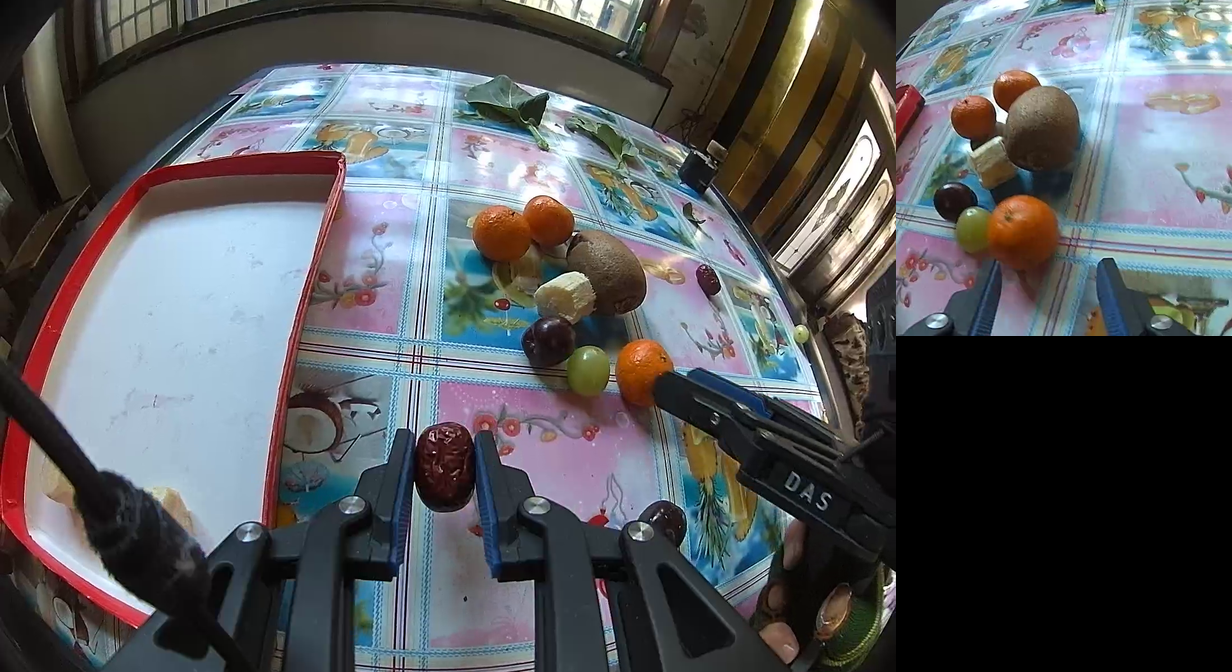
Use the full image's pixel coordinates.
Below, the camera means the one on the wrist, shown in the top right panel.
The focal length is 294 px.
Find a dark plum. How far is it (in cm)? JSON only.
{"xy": [954, 201], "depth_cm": 17.5}
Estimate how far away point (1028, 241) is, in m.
0.133
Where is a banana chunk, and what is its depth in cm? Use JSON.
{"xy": [991, 161], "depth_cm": 17.7}
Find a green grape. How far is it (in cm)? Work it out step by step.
Position in the image: (974, 227)
Edge pixels: (971, 254), (973, 206)
Span in the image = sqrt((973 - 971)^2 + (254 - 206)^2) = 48 px
True span: about 2.8 cm
Depth = focal length * true span / span in the image = 294 * 2.8 / 48 = 17.1 cm
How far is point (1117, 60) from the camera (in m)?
0.227
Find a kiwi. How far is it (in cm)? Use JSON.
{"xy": [1042, 128], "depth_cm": 15.9}
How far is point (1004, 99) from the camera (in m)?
0.209
